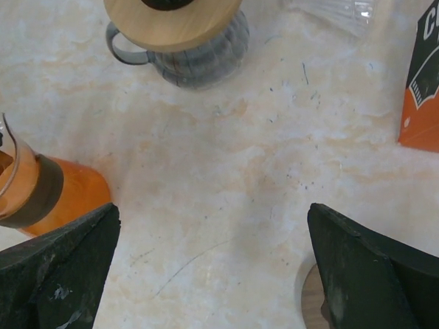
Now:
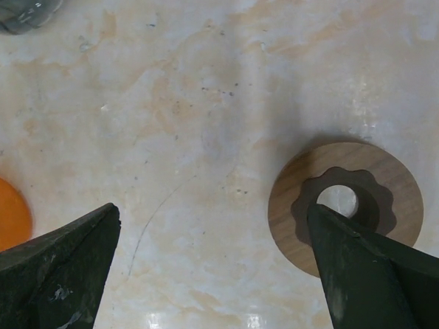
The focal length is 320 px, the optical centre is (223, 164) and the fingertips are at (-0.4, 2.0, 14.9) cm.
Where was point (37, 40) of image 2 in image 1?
[185, 95]
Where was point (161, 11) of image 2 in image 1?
[281, 115]
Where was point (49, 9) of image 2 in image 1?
[209, 82]
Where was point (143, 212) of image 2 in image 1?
[198, 246]
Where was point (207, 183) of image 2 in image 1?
[260, 244]
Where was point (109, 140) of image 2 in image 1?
[200, 181]
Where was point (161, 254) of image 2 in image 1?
[195, 287]
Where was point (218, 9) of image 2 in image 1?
[320, 131]
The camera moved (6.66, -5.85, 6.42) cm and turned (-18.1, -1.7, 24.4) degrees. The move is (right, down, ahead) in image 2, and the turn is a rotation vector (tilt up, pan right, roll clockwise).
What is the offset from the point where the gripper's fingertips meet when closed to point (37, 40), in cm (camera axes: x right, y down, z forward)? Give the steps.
In image 1: (185, 95)
Lens distortion: small
Without the rotation = (185, 95) rotated by (18.1, 1.7, -24.4) degrees = (140, 5)
Parallax in x = 140 − 37 = 103 px
Pixels from centre = 140 − 223 = -83 px
Depth = (focal length × move right − pixels from centre × move ahead) / parallax = (320 × 6.66 − (-83) × 6.42) / 103 = (2131.2 − (-532.86)) / 103 = 2664.06 / 103 = 25.9 cm
Right of the camera ≈ -15.3 cm
Down from the camera ≈ -10.1 cm
Offset = (right, down, depth) − fingertips = (-15.3, -10.1, 25.9) − (-0.4, 2.0, 14.9) = (-14.9, -12.1, 11.0) cm
Would closing now pinch that exact spot? no
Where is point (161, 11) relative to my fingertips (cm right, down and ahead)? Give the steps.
In image 1: (281, 115)
Lens distortion: small
Without the rotation = (281, 115) rotated by (18.1, 1.7, -24.4) degrees = (246, -20)
Parallax in x = 246 − 161 = 85 px
Pixels from centre = 246 − 223 = 23 px
Depth = (focal length × move right − pixels from centre × move ahead) / parallax = (320 × 6.66 − 23 × 6.42) / 85 = (2131.2 − 147.66) / 85 = 1983.54 / 85 = 23.3 cm
Right of the camera = (x − centre x) × depth / focal length = (161 − 223) × 23.3 / 320 = -4.5 cm
Down from the camera = (y − centre y) × depth / focal length = (11 − 164) × 23.3 / 320 = -11.1 cm
Offset = (right, down, depth) − fingertips = (-4.5, -11.1, 23.3) − (-0.4, 2.0, 14.9) = (-4.1, -13.1, 8.4) cm
Would closing now pinch that exact spot? no
